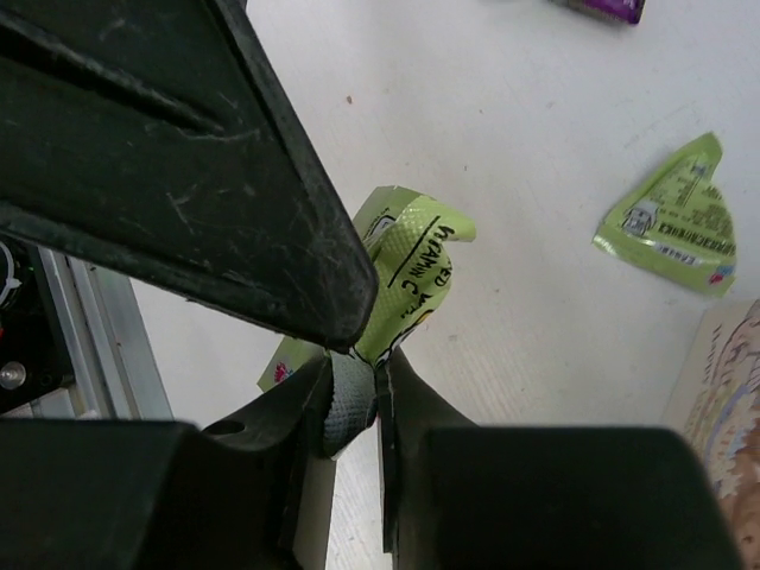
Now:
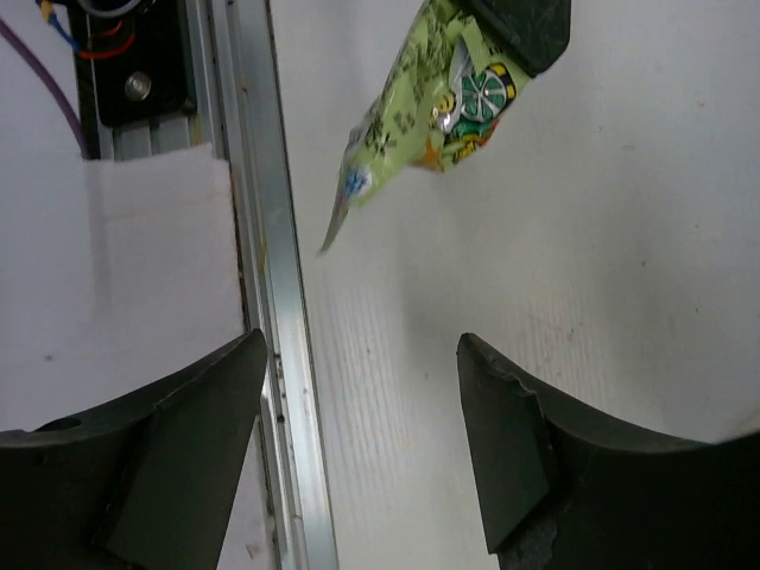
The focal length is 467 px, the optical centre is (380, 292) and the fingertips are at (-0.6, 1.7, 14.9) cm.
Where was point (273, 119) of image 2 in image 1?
[147, 357]
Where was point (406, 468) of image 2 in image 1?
out of view
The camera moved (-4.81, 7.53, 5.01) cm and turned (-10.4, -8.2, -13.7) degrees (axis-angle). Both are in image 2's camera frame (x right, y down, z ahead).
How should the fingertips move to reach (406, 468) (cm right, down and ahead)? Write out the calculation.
Match in image 1: out of view, so can't triangulate
Estimated depth ≈ 27.9 cm
Right of the camera = (x − centre x) × depth / focal length = (406 − 380) × 27.9 / 467 = 1.6 cm
Down from the camera = (y − centre y) × depth / focal length = (468 − 292) × 27.9 / 467 = 10.5 cm
Offset = (right, down, depth) − fingertips = (1.6, 10.5, 27.9) − (-0.6, 1.7, 14.9) = (2.2, 8.8, 13.0) cm
Is that point where the fingertips would close? no
